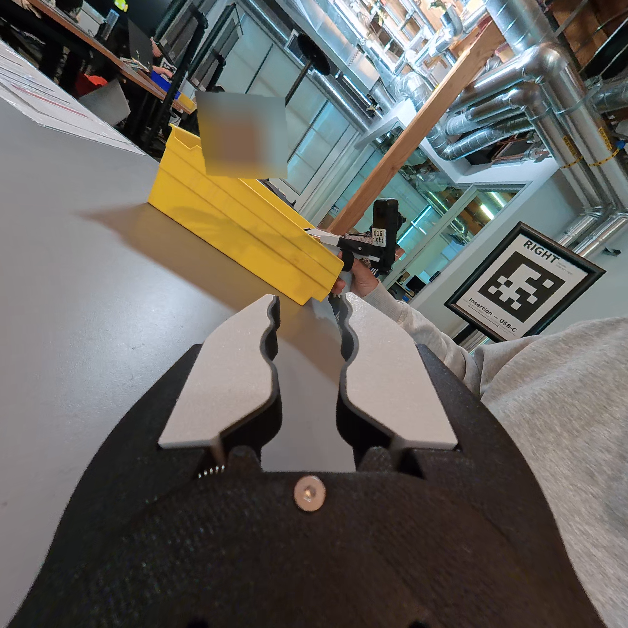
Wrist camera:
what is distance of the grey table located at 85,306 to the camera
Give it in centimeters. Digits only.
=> 17.0
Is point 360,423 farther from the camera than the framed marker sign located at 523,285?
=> no
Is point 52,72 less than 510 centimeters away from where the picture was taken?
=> yes
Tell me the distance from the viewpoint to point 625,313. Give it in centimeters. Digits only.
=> 204.1
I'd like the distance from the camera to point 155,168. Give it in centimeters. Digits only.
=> 49.6
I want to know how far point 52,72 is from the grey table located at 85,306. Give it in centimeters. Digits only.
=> 330.1
